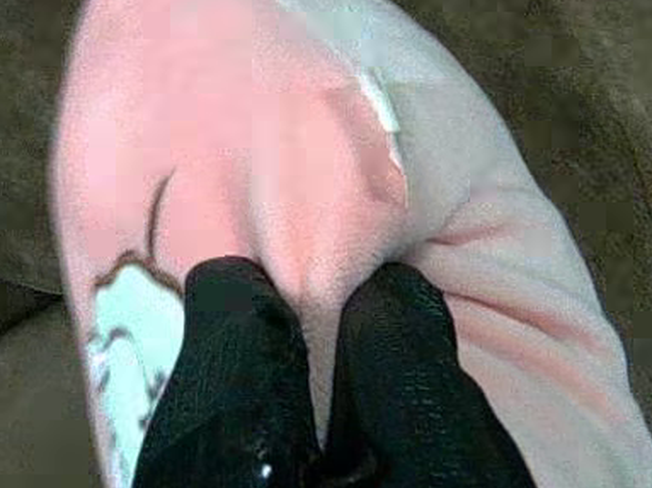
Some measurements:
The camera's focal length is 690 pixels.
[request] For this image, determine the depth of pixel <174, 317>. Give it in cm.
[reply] Somewhere near 11.1 centimeters.
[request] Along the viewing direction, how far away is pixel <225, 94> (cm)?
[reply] 12.4 centimeters from the camera.
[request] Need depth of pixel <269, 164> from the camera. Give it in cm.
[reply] Roughly 10.2 centimeters.
